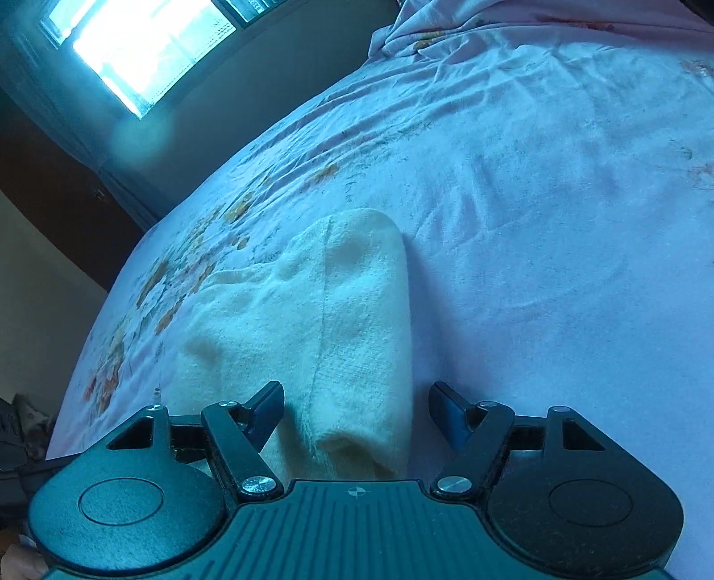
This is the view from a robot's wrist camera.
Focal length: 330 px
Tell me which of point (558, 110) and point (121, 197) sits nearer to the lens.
point (558, 110)

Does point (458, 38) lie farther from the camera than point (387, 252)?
yes

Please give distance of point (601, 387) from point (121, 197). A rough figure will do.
221 cm

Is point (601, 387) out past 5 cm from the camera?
yes

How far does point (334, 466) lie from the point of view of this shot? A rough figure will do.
12 cm

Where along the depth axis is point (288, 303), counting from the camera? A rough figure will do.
19 cm

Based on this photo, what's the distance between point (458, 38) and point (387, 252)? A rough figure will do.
50 cm

